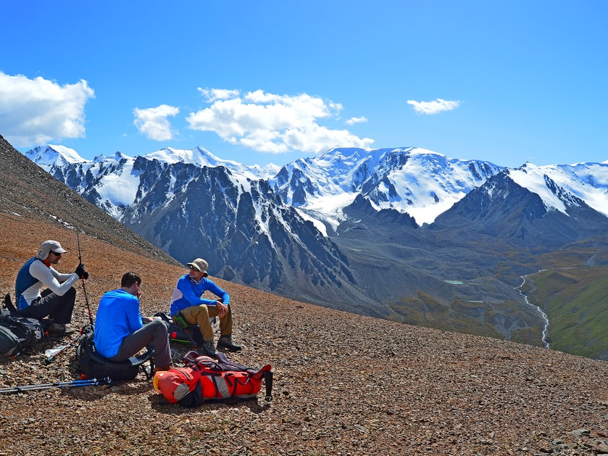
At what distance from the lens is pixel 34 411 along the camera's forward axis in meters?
8.15

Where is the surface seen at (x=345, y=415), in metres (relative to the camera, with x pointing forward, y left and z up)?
(9.84, -0.84, -3.81)

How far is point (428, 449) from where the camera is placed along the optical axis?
8.79 meters

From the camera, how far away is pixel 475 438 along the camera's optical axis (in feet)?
31.1

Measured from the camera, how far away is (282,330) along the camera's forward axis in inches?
655

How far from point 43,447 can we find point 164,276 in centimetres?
2045

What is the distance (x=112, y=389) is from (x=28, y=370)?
1.80 metres

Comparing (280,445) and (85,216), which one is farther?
(85,216)

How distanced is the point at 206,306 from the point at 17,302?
14.0 ft

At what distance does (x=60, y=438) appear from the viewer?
7.41 m

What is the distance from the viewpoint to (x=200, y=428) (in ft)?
27.0

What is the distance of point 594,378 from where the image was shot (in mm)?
15770

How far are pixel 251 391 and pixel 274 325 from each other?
25.1 ft

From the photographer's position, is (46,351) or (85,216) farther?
(85,216)

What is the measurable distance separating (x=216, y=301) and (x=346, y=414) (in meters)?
4.40

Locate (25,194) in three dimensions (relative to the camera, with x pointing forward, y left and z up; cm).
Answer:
(4834, 2842, 340)

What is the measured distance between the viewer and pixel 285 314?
20375 millimetres

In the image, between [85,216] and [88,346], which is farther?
[85,216]

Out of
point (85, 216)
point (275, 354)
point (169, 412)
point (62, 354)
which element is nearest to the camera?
point (169, 412)

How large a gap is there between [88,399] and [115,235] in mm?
44912

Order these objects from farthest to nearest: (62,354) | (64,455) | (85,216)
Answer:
1. (85,216)
2. (62,354)
3. (64,455)

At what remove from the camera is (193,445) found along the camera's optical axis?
7.71 m

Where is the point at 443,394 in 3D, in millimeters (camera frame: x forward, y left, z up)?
(12000, -3452, -4123)
